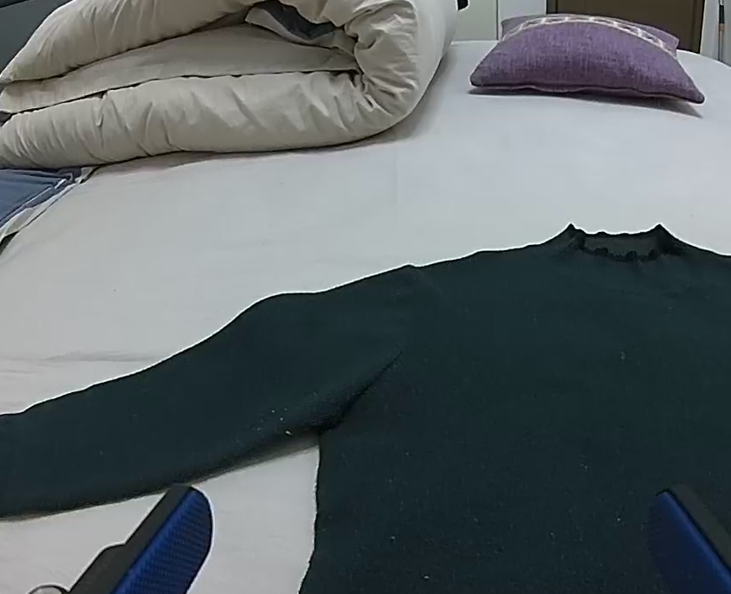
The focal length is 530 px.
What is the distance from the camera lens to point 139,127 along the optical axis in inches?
31.06

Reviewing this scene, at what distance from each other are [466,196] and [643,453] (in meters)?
0.377

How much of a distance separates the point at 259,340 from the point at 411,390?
5.15 inches

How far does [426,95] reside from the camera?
93.9cm

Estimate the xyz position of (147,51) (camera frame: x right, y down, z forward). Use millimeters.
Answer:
(-378, -416, 780)

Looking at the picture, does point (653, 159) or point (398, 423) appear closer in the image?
point (398, 423)

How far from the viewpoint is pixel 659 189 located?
0.557 metres

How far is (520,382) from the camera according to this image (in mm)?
339

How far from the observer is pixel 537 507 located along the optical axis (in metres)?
0.258

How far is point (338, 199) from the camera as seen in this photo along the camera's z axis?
61.6 cm

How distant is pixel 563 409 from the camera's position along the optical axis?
0.313m

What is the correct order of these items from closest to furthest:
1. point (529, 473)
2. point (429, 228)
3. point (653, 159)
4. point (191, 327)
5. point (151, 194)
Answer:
point (529, 473) → point (191, 327) → point (429, 228) → point (653, 159) → point (151, 194)

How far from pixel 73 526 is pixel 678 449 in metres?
0.391

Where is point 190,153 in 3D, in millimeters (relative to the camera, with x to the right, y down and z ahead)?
(-300, -243, 845)

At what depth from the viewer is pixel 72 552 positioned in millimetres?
275

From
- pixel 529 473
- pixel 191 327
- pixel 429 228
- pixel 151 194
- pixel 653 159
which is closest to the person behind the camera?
pixel 529 473

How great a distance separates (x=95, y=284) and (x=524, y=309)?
1.479 ft

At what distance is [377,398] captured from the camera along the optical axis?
34.7 centimetres

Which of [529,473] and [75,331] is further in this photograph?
[75,331]

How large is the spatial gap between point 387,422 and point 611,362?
0.162 m

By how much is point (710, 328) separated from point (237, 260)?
1.450 feet

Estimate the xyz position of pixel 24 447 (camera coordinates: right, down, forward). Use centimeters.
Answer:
(-27.6, 11.2, 34.7)

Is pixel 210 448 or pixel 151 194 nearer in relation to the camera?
pixel 210 448
